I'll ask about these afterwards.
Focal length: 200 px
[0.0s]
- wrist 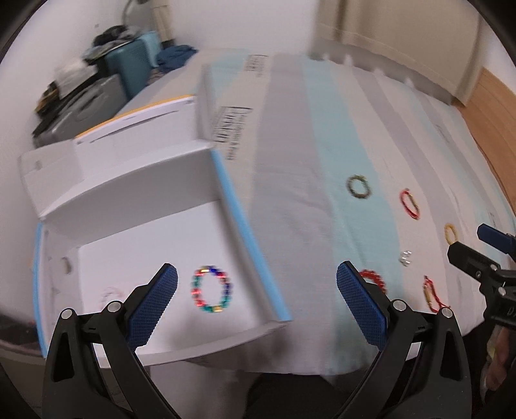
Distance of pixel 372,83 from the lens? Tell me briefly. Somewhere near 30.0 inches.
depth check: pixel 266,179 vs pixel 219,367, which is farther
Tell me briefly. Pixel 266,179 lies farther out.
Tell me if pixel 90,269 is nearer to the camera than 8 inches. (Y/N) N.
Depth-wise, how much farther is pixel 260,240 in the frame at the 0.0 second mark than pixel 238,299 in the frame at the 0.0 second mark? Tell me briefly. 2.0 inches.
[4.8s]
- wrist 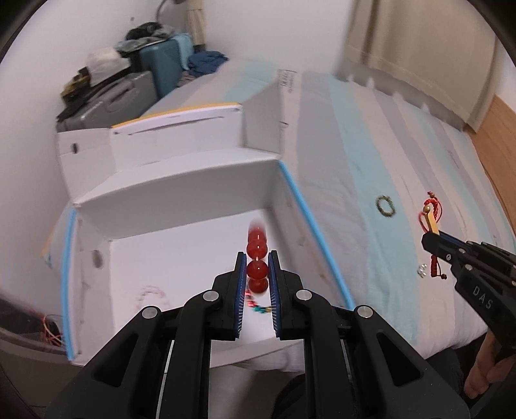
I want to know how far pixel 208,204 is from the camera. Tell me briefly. It's 12.6 inches away.
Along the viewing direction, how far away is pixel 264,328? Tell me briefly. 10.0 inches, roughly.
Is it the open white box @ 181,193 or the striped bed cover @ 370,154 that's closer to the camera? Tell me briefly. The open white box is in front.
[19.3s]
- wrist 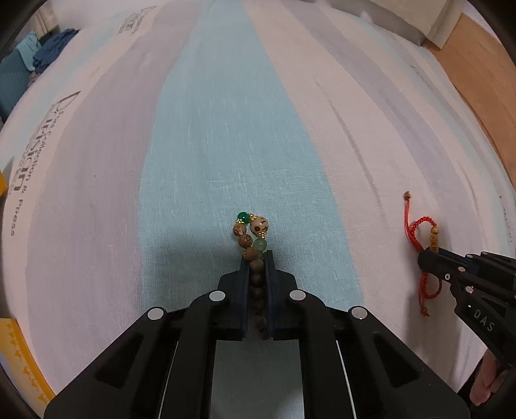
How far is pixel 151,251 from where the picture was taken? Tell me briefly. About 4.5 inches from the camera.
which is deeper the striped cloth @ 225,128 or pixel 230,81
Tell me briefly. That's pixel 230,81.
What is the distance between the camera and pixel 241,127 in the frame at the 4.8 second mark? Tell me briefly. 18.3 inches, roughly.
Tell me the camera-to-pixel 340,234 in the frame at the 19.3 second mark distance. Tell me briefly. 5.2 inches from the camera.
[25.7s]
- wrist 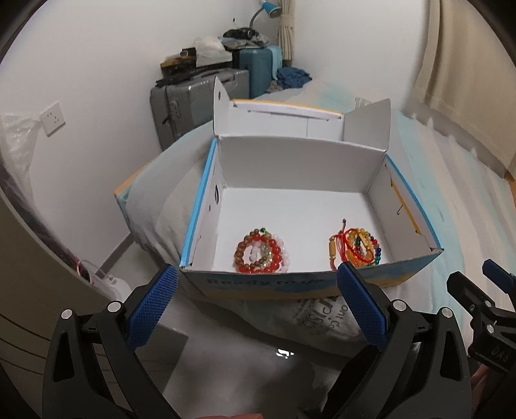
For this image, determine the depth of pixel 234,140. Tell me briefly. Around 12.7 inches.
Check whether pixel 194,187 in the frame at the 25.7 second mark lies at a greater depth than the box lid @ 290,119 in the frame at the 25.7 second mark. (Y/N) N.
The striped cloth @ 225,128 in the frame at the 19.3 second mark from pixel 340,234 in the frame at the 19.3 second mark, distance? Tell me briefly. Estimated: 5.0 inches.
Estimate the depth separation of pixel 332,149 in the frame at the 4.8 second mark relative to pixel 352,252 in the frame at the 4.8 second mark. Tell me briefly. Pixel 332,149 in the frame at the 4.8 second mark sits 7.4 inches further back.
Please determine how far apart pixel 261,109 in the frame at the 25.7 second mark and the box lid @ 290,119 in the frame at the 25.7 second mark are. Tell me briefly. I'd say 3.3 inches.
